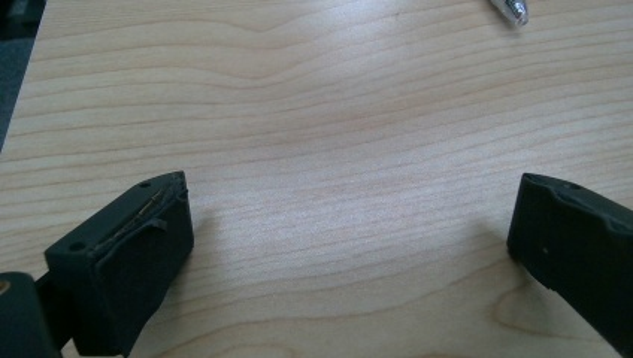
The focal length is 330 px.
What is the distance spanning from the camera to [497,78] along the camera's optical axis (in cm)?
12.1

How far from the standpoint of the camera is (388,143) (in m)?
0.110

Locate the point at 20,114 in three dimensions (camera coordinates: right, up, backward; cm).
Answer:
(-10.8, 2.4, -11.7)

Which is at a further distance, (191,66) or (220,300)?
(191,66)

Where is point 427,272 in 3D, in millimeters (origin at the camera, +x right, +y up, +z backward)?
(32, -27, -93)

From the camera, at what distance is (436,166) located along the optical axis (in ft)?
0.349

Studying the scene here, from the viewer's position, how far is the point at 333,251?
0.096 meters

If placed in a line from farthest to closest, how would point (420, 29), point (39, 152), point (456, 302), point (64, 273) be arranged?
point (420, 29), point (39, 152), point (456, 302), point (64, 273)

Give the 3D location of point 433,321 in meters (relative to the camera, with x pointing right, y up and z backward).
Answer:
(0.032, -0.039, -0.087)

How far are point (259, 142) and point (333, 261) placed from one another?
0.047 m

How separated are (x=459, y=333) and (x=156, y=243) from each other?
0.079 meters

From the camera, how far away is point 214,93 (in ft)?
0.392

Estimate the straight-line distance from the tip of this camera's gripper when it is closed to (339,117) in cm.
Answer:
2.4

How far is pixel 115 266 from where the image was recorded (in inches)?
2.31

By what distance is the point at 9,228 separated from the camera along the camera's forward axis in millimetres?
100

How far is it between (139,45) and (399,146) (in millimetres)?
110

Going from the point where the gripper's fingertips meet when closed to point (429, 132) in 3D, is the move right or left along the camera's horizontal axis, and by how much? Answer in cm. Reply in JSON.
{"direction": "right", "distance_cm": 2.9}

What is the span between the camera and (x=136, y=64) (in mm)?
125

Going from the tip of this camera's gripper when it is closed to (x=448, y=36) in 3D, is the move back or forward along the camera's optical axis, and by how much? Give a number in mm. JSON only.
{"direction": "forward", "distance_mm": 18}

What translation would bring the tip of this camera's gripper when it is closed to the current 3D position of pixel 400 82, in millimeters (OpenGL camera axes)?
(21, 38, -9)

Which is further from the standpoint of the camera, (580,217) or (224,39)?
(224,39)

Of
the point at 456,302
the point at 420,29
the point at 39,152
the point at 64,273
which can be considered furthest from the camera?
the point at 420,29

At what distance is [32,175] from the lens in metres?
0.107

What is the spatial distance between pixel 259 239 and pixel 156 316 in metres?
0.035

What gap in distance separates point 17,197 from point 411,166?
0.421 feet
